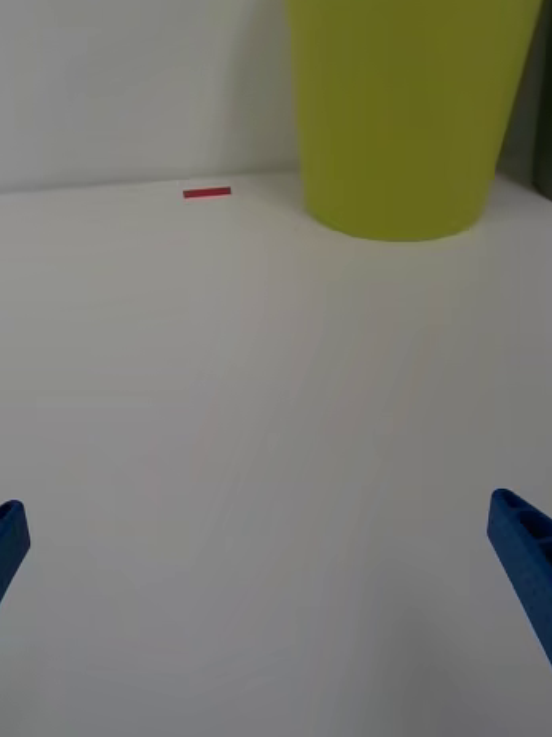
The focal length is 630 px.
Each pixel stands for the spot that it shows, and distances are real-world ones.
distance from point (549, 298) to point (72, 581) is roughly 34.4 centimetres
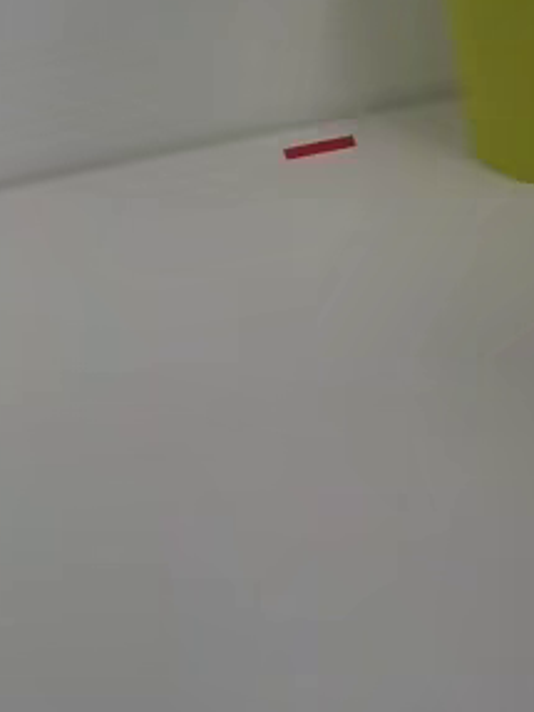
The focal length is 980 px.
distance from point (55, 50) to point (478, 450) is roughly 40.6 centimetres
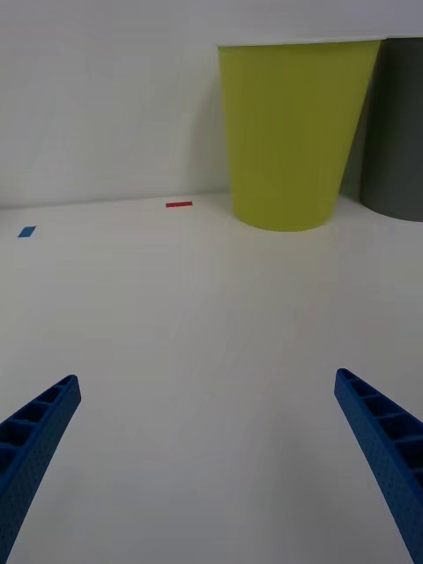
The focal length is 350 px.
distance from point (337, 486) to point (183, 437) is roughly 10.5 centimetres
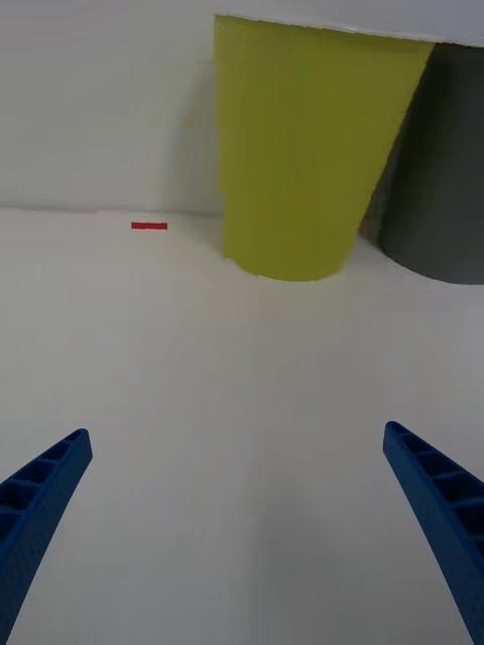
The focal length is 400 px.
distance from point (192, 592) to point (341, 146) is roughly 34.3 centimetres
